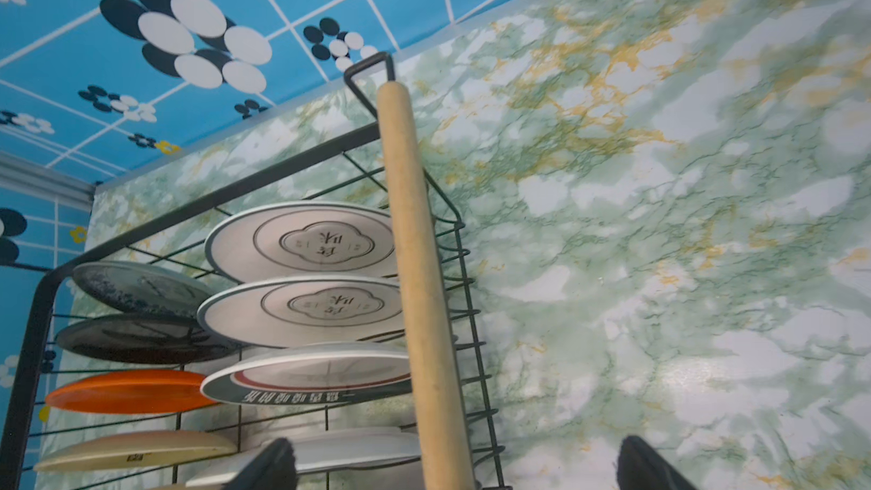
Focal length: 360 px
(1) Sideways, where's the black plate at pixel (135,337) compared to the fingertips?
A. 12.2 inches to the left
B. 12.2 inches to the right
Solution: A.
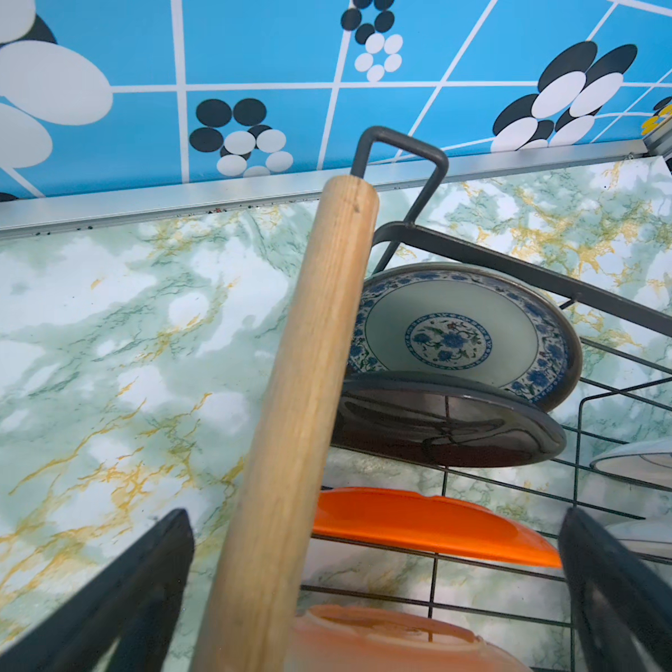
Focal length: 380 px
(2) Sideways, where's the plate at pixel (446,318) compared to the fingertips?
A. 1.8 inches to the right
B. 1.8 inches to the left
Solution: A.
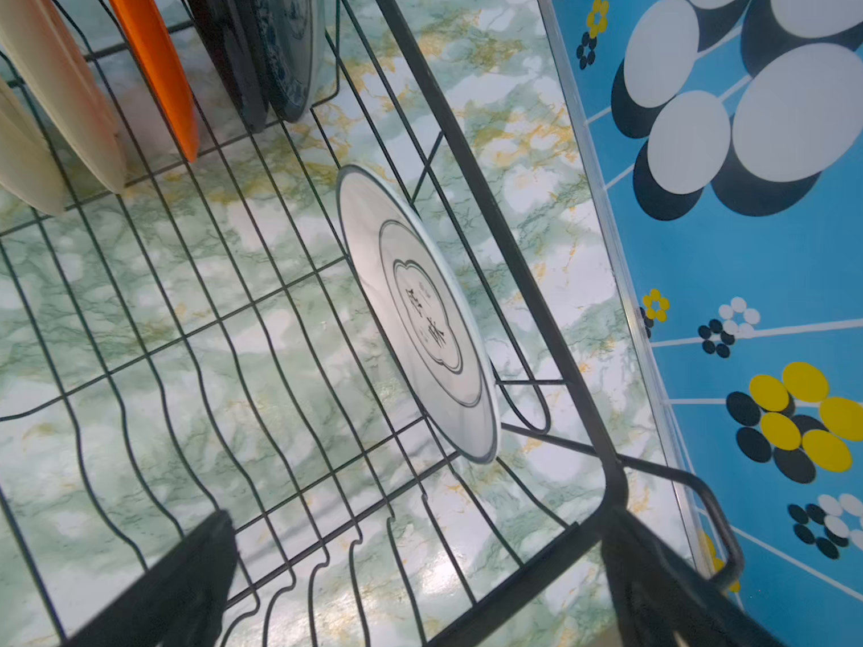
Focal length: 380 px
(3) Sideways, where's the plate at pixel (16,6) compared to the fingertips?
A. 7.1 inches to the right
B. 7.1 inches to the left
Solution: B.
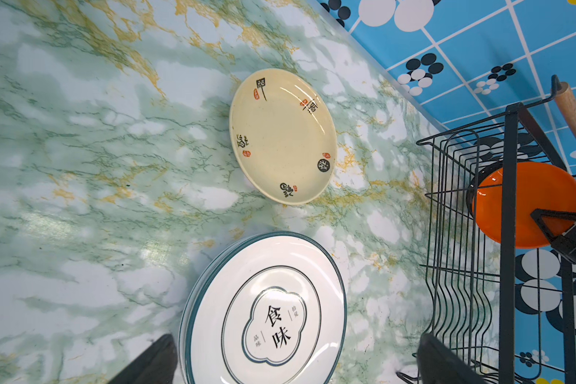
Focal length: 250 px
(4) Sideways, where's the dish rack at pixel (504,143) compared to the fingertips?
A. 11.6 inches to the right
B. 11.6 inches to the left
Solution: A.
